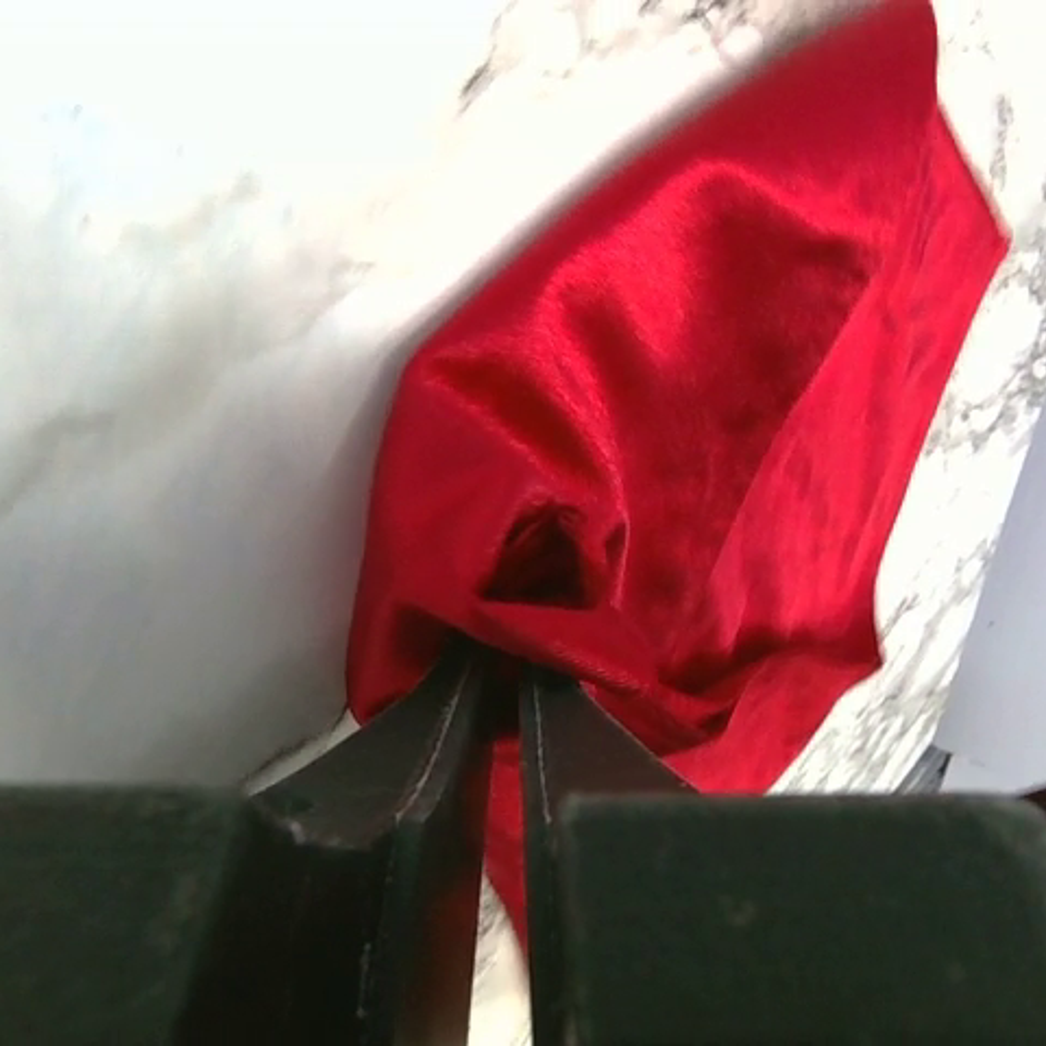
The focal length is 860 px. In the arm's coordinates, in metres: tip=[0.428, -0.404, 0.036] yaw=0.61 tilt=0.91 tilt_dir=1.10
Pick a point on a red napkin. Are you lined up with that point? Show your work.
Red napkin: at (650, 447)
Spot straight below the gripper: (452, 612)
Offset right in the picture ≈ 0.049 m
Offset up in the picture ≈ 0.019 m
Picture right, in the arm's axes = (cos(yaw), sin(yaw)) = (cos(0.61), sin(0.61)) = (0.820, 0.573)
Picture up, in the arm's axes = (-sin(yaw), cos(yaw)) = (-0.573, 0.820)
Move = offset right × picture right + offset up × picture up = 0.049 × (0.820, 0.573) + 0.019 × (-0.573, 0.820) = (0.029, 0.044) m
Goal = tip + move = (0.428, -0.404) + (0.029, 0.044) = (0.457, -0.360) m
Length of the move = √(0.029² + 0.044²) = 0.053 m
Lined up (within 0.02 m)? 0.053 ≥ 0.02, so no
